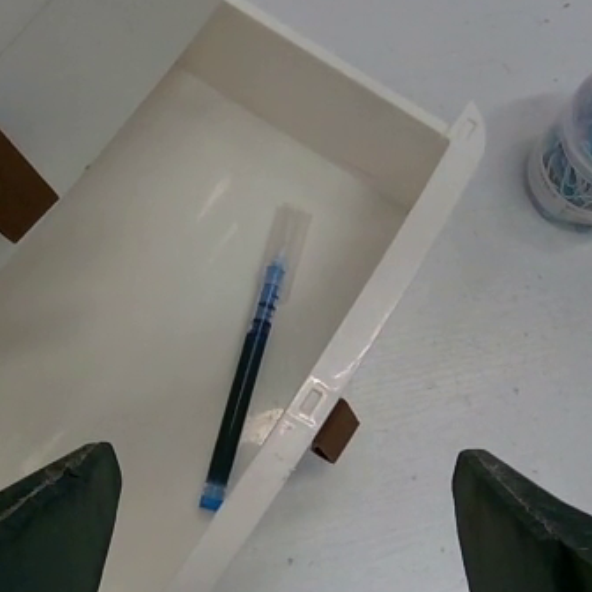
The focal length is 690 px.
(1) How far must you still advance to be level with the blue pen at (291, 224) (m)?
Solution: 0.188
